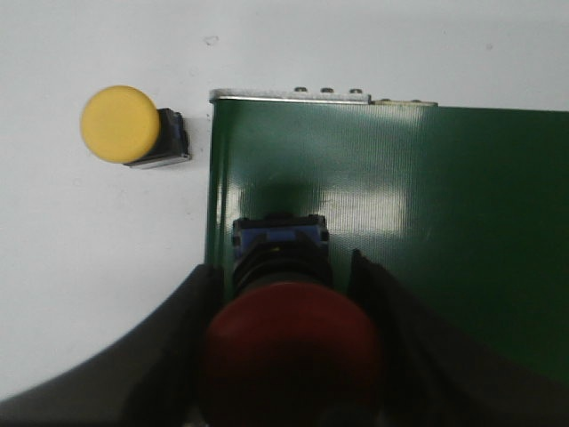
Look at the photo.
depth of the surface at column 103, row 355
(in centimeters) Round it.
Approximately 8 centimeters
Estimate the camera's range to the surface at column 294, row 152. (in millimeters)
Approximately 215 millimeters
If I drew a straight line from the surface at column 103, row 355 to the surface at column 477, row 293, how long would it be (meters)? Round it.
Approximately 0.18 meters
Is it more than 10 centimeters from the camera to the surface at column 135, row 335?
Nope
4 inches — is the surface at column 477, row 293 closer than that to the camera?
Nope
